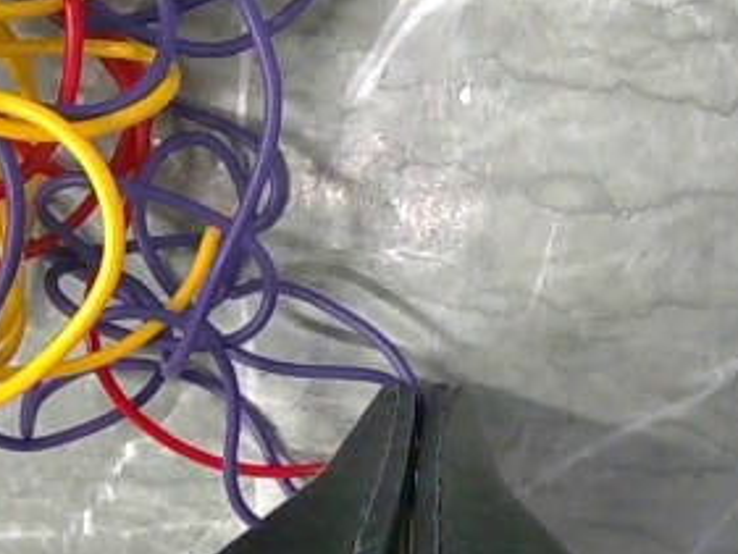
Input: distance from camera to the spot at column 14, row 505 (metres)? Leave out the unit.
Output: 0.181
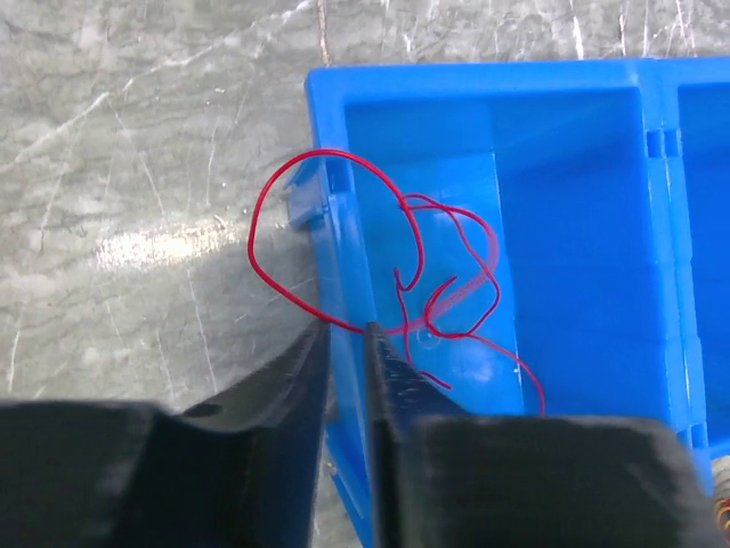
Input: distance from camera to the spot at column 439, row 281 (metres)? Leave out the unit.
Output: 0.285
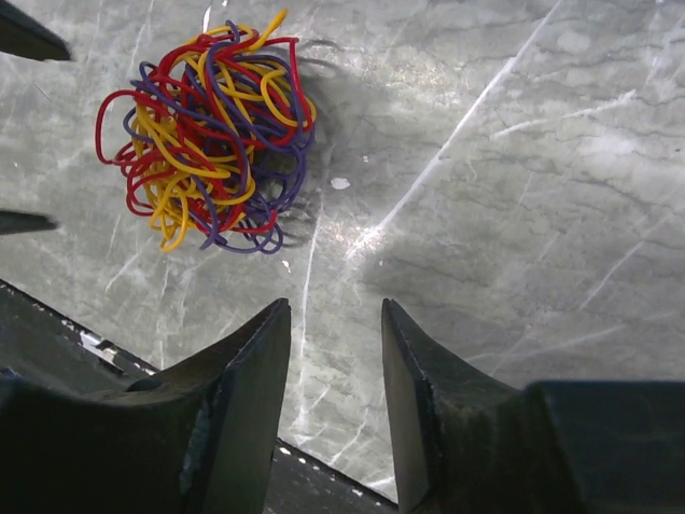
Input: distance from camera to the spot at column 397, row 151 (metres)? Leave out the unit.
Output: 0.170
